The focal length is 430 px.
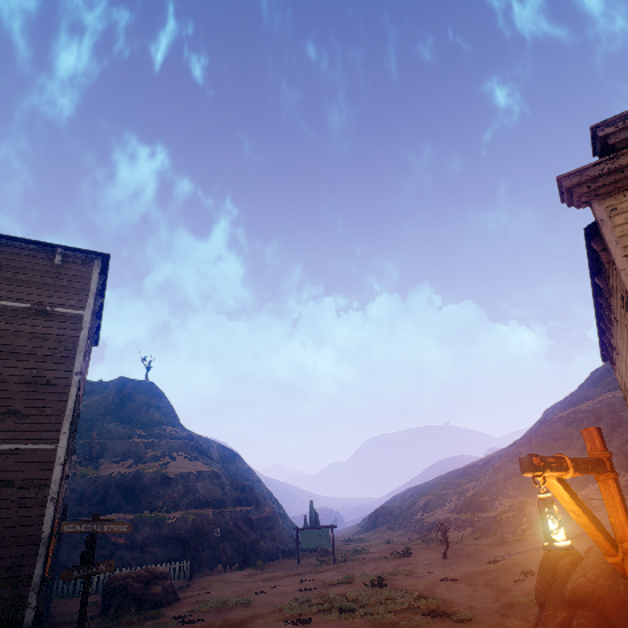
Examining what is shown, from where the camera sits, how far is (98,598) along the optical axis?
71.1ft

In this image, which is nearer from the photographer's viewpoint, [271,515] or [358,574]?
[358,574]

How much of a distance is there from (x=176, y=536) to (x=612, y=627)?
25.8 meters

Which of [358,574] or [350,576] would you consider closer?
[350,576]

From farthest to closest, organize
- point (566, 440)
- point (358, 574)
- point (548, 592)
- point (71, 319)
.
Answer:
point (566, 440)
point (358, 574)
point (71, 319)
point (548, 592)

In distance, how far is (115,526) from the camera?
39.2 feet

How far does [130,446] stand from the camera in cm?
4211

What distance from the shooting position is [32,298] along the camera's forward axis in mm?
13373

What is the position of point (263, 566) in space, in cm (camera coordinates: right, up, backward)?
(-319, -1658, -2858)

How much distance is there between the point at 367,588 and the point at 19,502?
12271 millimetres

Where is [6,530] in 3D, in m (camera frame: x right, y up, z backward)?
(-7.38, -5.23, -10.97)

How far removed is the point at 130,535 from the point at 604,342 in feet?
91.0

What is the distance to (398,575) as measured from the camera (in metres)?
19.4

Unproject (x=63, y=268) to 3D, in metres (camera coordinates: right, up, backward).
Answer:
(-7.85, 1.44, -14.11)

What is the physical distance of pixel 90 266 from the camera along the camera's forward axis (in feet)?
47.6

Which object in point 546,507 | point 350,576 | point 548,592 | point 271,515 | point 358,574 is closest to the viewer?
point 546,507

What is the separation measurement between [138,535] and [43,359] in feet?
62.7

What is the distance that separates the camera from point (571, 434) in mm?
38266

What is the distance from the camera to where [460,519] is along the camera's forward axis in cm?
3805

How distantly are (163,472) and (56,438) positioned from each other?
2536cm

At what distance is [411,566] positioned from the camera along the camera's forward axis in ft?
73.0

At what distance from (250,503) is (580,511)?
35334mm
